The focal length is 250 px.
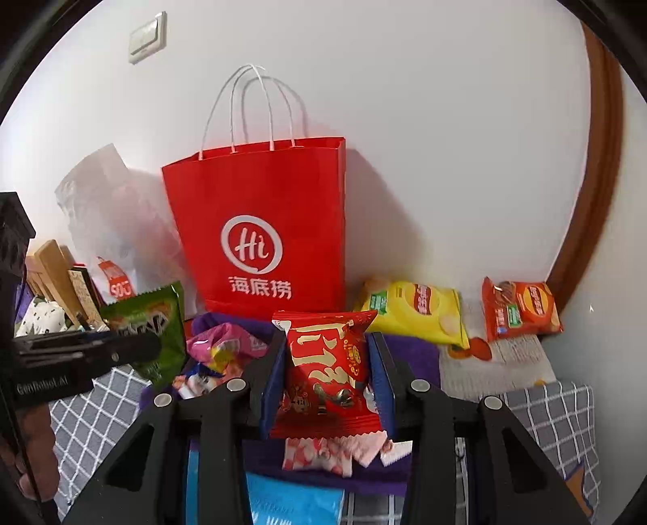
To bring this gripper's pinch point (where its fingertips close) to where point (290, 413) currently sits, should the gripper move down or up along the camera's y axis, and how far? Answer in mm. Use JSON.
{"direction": "down", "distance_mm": 24}

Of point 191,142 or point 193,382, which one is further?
point 191,142

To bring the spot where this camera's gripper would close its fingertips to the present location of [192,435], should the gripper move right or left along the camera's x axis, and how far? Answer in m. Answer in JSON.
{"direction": "left", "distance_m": 0.047}

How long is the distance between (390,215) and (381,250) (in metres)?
0.065

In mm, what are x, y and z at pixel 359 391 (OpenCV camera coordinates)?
(13, 49, 95)

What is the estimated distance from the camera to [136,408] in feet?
0.781

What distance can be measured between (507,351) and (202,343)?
0.471 metres

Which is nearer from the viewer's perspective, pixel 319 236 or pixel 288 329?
pixel 288 329

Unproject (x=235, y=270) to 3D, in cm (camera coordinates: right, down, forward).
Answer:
(-12.9, -0.6, 32.9)

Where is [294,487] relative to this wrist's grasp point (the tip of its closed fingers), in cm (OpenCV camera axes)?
(-3.1, 14.8, 2.7)

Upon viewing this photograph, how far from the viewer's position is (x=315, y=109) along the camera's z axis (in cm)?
28.2

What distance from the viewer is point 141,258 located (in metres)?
0.297

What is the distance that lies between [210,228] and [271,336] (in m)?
0.174

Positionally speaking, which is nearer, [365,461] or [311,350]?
[311,350]

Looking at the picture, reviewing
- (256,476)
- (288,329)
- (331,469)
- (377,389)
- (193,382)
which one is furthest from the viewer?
(193,382)

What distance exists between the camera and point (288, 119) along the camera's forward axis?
29.2cm

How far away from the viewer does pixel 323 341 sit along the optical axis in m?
0.105

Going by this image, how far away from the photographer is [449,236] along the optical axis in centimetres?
37.9

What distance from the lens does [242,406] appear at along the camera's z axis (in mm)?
70

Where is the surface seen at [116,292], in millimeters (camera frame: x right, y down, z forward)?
(-386, 32, 329)

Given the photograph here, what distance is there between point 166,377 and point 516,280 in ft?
1.883

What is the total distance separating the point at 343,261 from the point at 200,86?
13.56 inches

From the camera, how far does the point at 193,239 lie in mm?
306

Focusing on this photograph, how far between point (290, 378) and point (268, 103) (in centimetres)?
34.0

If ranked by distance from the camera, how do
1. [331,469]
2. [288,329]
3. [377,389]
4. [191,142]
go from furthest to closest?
[191,142]
[331,469]
[288,329]
[377,389]

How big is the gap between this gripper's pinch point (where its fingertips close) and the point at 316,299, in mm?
204

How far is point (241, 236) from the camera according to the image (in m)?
0.296
